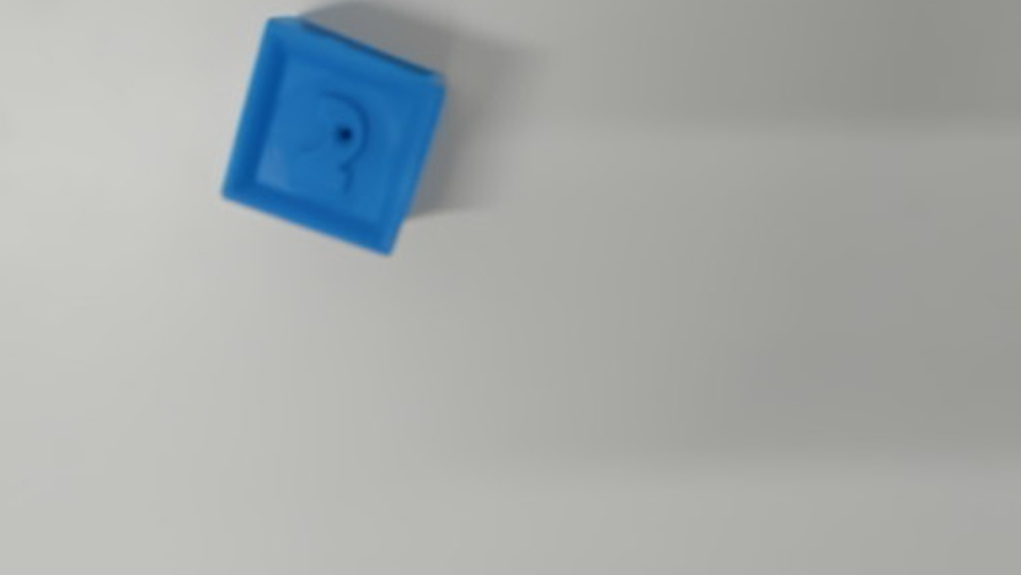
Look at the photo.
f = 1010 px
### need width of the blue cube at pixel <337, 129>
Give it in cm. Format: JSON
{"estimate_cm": 5.3}

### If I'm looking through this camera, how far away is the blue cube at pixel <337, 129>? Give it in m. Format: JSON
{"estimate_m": 0.300}

